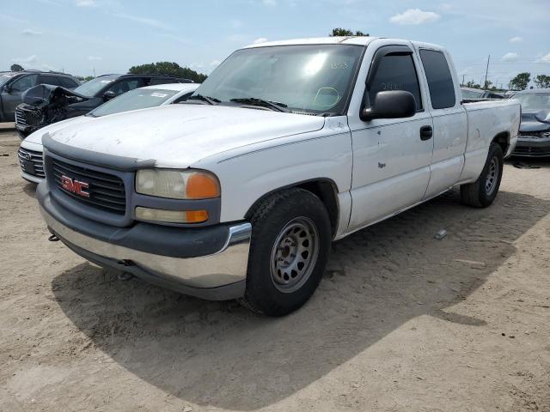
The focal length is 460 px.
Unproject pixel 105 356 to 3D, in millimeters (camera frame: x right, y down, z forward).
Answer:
(-1026, 912, 2775)

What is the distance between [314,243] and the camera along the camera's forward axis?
10.9 ft

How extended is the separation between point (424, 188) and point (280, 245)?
2001 millimetres

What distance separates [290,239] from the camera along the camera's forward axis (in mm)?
3184

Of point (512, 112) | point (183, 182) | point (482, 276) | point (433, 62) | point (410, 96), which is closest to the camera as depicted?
point (183, 182)

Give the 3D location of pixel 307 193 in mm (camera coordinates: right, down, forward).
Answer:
(219, -85, 3115)

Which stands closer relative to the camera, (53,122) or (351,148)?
(351,148)

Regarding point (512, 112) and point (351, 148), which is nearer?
point (351, 148)

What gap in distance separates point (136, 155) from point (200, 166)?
0.41 metres

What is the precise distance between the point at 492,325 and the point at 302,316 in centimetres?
130

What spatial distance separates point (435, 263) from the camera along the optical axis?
423cm

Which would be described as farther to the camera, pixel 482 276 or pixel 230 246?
pixel 482 276

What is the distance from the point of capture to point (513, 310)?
3381 mm

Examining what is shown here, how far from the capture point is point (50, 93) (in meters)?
7.91

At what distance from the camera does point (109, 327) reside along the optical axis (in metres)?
3.08

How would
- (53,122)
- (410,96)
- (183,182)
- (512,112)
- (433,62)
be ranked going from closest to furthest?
(183,182) → (410,96) → (433,62) → (512,112) → (53,122)

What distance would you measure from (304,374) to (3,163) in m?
8.34

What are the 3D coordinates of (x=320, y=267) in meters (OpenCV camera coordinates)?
(0.34, 0.45, 3.38)

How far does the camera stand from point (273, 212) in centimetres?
282

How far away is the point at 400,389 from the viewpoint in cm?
250

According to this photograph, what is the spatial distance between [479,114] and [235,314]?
378cm

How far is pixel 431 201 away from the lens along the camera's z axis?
21.1 feet

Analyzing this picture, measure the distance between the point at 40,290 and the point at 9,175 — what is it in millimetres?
5015
